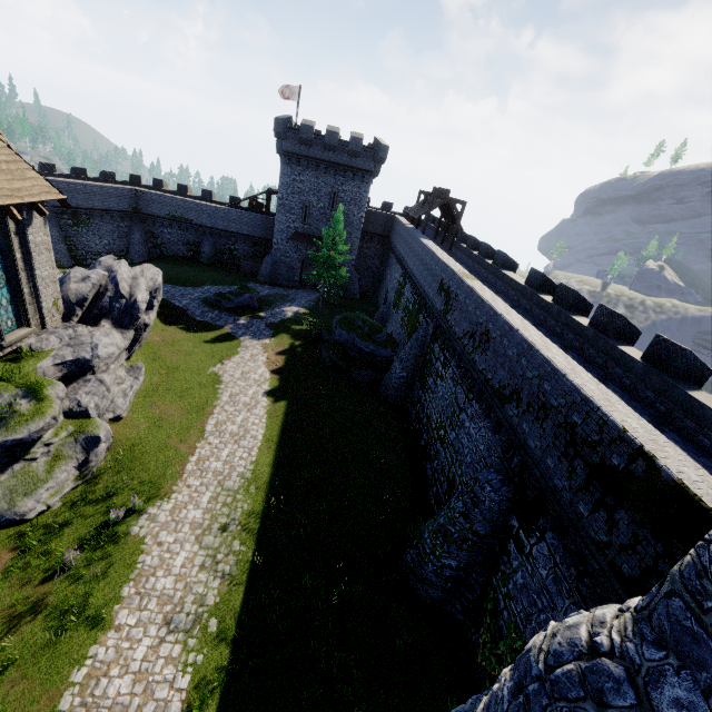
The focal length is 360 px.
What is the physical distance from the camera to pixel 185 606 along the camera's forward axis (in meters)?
11.8

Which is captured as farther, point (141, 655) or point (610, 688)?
point (141, 655)

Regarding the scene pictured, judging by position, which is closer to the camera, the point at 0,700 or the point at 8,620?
the point at 0,700

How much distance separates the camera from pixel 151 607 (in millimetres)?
11539

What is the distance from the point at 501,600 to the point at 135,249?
4963cm

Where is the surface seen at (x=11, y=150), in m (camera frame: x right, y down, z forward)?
(-13.57, -8.09, 14.03)

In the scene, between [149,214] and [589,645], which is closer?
[589,645]

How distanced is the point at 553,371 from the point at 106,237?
49614 mm

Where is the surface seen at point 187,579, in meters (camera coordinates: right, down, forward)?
(-5.94, 7.86, 12.55)

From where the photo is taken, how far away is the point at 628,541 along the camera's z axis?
7102 millimetres

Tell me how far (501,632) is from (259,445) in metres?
13.1

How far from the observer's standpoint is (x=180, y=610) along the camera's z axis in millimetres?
11688

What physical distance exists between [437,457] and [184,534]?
472 inches

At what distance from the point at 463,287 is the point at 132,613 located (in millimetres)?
18167

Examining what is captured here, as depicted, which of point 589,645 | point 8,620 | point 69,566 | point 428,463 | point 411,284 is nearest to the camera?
point 589,645

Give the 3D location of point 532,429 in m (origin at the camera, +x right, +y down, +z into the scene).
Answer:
(5.25, 2.20, 10.61)

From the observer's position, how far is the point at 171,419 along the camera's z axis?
1884 centimetres

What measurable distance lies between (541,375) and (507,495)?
4.27 metres

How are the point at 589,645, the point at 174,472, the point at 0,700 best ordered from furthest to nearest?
1. the point at 174,472
2. the point at 0,700
3. the point at 589,645

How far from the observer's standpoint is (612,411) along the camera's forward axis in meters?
8.24

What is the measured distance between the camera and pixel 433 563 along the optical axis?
522 inches

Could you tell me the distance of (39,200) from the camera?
47.5ft

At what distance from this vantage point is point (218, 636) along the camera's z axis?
1123 centimetres
